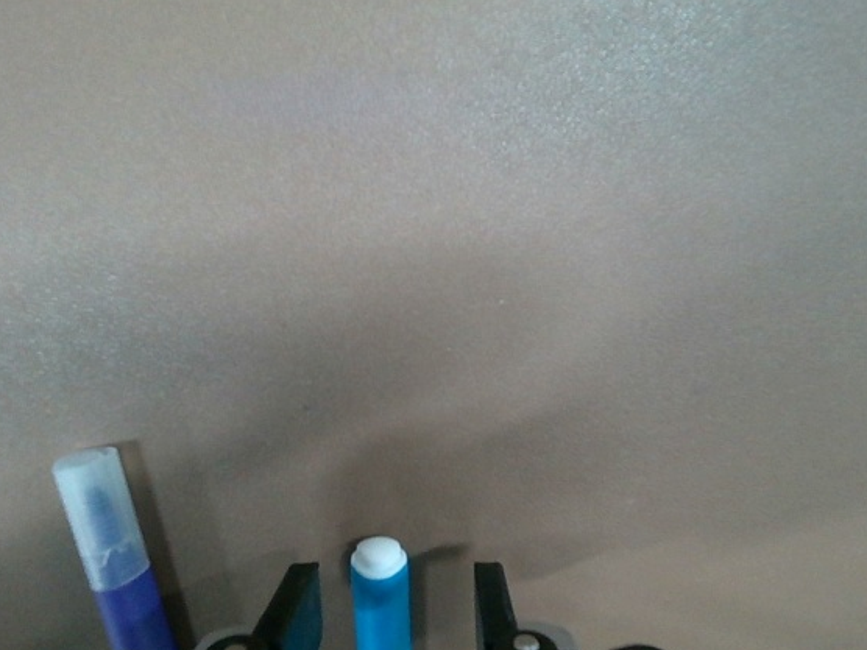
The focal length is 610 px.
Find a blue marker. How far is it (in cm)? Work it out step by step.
Pixel: (382, 638)
Endpoints: (355, 644), (411, 640)
Apparent size = √((411 − 355)² + (644 − 640)²) = 56 px
Real size ≈ 1.6 cm
Distance = focal length × real size / apparent size = 610 × 1.6 / 56 = 17.4 cm
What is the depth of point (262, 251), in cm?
15.0
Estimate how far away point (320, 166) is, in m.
0.145
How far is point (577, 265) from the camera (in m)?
0.152
